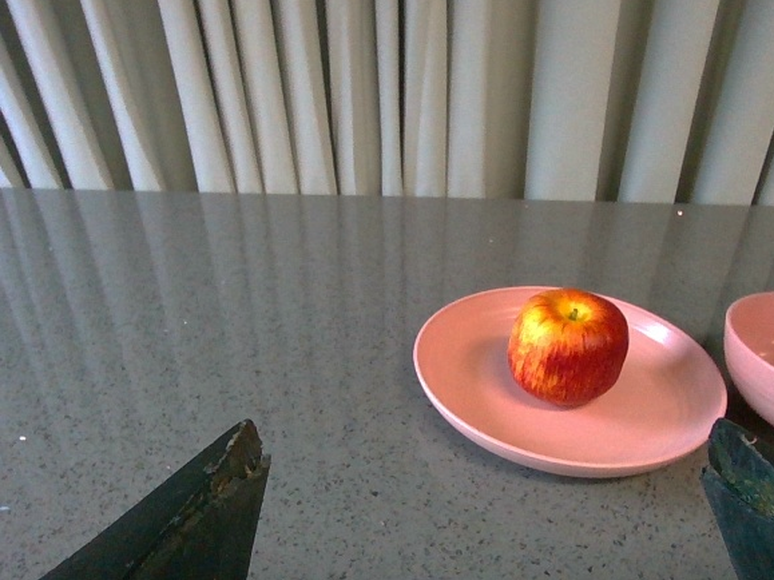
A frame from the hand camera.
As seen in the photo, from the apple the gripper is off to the left.
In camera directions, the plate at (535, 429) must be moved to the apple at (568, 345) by 1 inch to the right, 2 inches up and 1 inch back.
